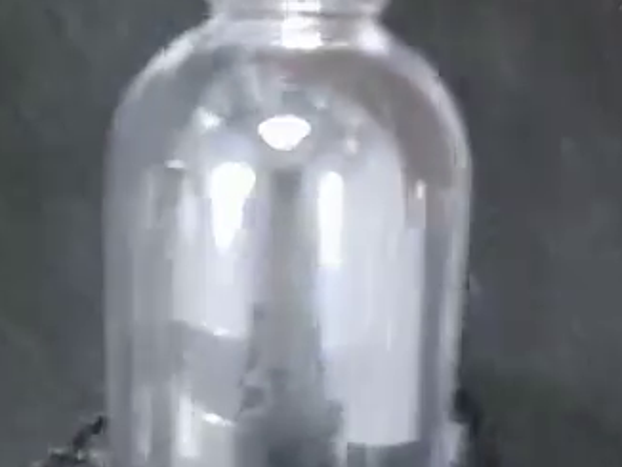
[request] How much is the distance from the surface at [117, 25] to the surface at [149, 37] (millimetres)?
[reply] The distance is about 5 mm.
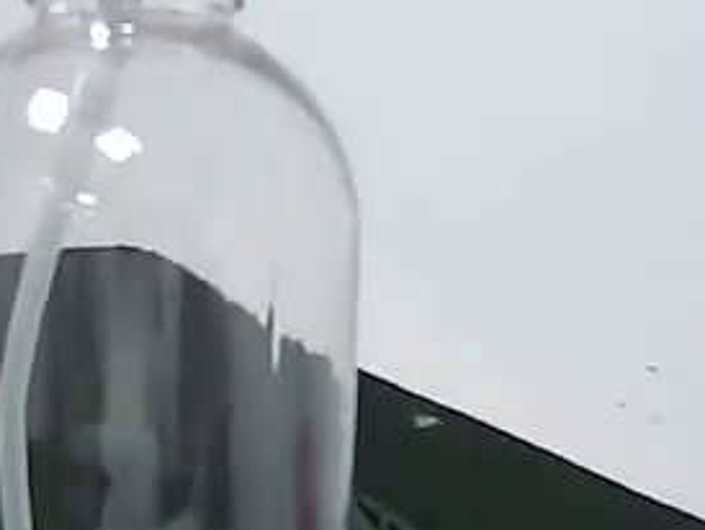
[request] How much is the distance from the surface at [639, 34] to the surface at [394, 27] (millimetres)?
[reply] The distance is about 96 mm.
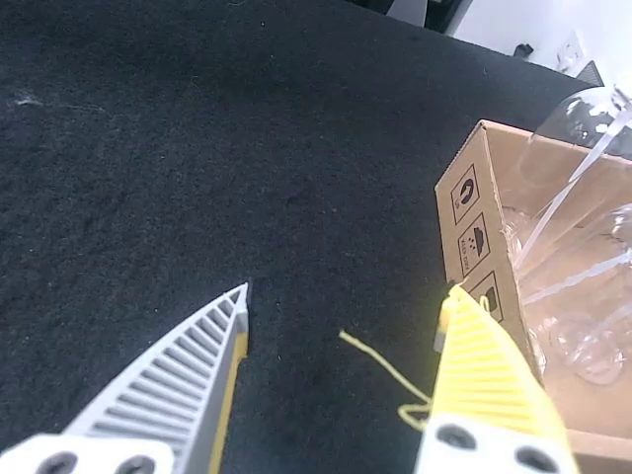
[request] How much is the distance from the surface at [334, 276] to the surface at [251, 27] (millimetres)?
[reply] The distance is about 217 mm.
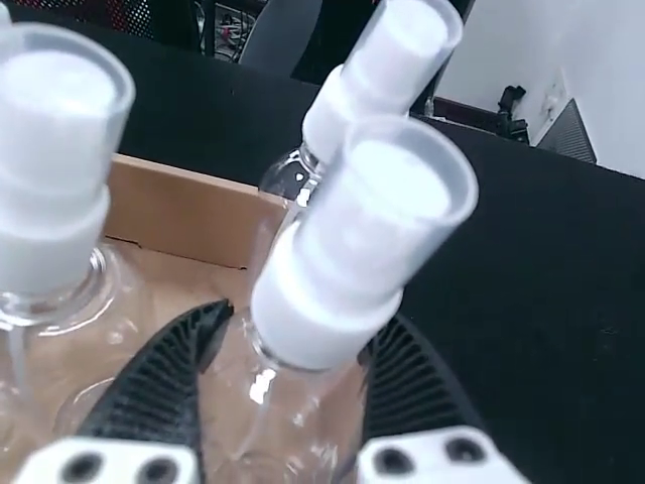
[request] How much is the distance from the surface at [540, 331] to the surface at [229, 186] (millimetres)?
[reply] The distance is about 172 mm.
